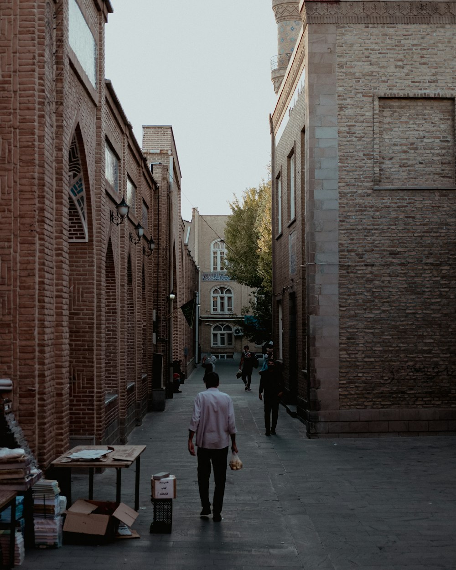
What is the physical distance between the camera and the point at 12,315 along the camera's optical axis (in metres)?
7.37

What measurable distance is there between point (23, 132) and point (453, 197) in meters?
9.79

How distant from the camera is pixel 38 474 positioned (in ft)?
21.5

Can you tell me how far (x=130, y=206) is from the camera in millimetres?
15922

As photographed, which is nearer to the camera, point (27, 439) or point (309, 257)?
point (27, 439)

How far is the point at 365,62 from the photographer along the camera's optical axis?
14.4 m

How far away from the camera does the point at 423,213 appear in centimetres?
1434

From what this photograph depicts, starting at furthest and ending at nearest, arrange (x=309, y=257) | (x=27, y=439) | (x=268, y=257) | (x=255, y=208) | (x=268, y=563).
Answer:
1. (x=255, y=208)
2. (x=268, y=257)
3. (x=309, y=257)
4. (x=27, y=439)
5. (x=268, y=563)

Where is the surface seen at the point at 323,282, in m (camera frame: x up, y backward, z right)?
(0.06, -14.13, 1.96)

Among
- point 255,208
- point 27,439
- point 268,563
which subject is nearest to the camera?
point 268,563

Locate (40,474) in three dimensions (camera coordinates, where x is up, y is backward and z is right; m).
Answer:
(-1.83, -6.64, -1.81)

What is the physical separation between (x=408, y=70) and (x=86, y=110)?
7.50 meters

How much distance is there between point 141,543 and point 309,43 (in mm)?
11009

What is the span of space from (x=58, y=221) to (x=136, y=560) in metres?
4.00

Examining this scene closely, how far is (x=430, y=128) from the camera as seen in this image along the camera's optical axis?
1450 cm

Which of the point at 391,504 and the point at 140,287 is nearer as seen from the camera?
the point at 391,504

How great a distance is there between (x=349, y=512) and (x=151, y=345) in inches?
499

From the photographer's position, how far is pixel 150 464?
1105cm

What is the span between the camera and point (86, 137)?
400 inches

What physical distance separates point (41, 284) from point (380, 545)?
4.47 meters

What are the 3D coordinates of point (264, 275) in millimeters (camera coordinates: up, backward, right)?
(414, -30453, 1627)

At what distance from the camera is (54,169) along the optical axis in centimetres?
809

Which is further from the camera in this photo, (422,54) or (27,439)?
(422,54)
